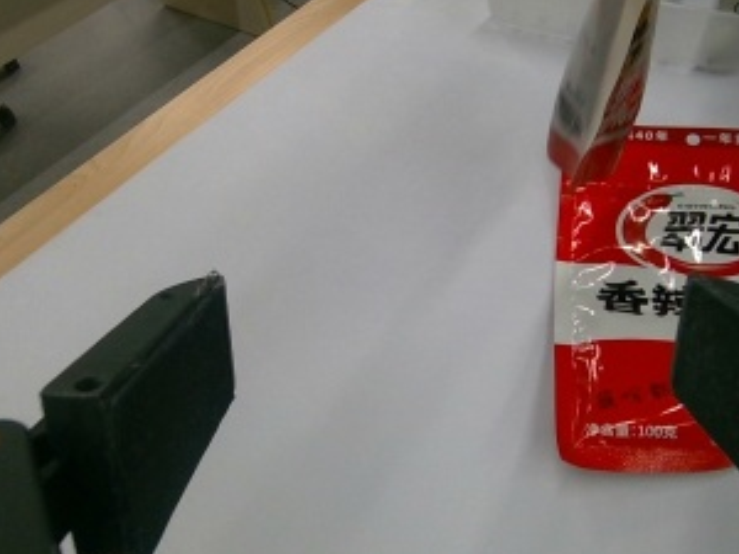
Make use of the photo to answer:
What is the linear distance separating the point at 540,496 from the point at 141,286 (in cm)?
27.1

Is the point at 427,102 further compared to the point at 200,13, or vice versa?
the point at 200,13

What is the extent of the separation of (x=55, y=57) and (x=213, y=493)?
6.796ft

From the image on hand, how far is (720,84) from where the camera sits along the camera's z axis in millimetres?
373

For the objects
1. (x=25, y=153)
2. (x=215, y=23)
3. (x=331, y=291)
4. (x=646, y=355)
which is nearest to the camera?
(x=646, y=355)

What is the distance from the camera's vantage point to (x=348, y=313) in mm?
315

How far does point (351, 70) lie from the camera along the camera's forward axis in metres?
0.462

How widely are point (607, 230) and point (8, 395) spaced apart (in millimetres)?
368

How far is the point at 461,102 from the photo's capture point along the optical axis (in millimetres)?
411

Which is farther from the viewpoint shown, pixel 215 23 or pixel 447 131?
pixel 215 23

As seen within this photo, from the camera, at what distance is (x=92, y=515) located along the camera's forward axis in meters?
0.068

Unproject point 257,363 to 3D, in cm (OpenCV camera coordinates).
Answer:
(-6.3, 4.9, 30.6)

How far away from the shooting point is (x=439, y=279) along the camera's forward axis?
31.7 centimetres

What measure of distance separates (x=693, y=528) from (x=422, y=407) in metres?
0.129

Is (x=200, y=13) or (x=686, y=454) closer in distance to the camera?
(x=686, y=454)

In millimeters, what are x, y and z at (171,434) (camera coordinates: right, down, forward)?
(-28, 23, 78)

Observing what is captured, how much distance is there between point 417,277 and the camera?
32.1 cm

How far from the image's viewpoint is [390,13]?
50.9cm

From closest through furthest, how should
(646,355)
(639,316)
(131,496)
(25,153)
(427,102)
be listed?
1. (131,496)
2. (646,355)
3. (639,316)
4. (427,102)
5. (25,153)

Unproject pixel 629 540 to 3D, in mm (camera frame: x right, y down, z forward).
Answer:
(110, 112, 221)

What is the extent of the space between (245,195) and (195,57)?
1551 mm

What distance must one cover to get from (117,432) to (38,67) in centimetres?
221.4

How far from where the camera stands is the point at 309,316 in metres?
0.319
